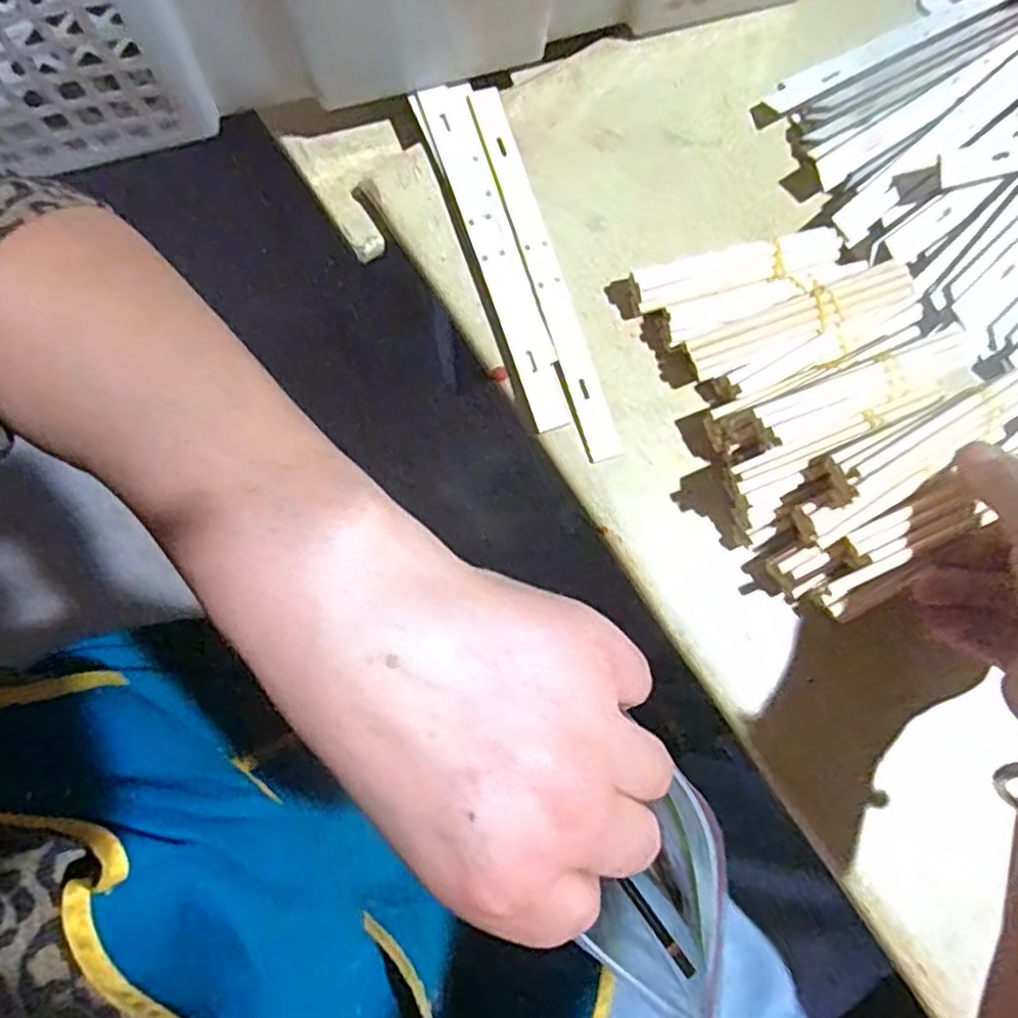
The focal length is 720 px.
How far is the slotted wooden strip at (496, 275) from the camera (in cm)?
35.2
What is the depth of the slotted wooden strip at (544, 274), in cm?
35.5
